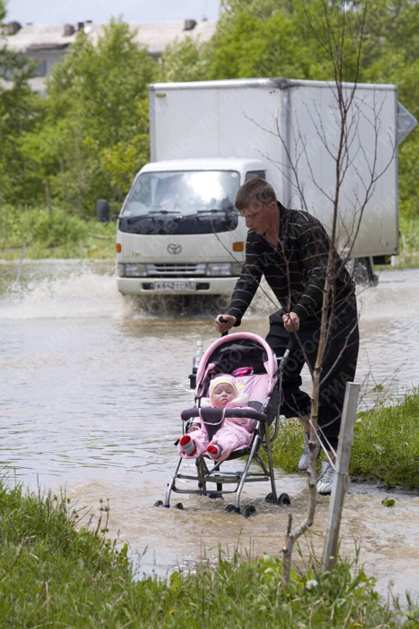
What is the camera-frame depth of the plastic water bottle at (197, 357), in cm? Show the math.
Edge pixels: (201, 340), (193, 373)
Physical size across the line of sight ≈ 20.5 cm
Apparent size = √((201 − 193)² + (373 − 340)²) = 34 px
Focal length ≈ 2440 px
Distance from the camera = focal length × physical size ÷ apparent size = 2440 × 20.5 ÷ 34 = 1471.2 cm
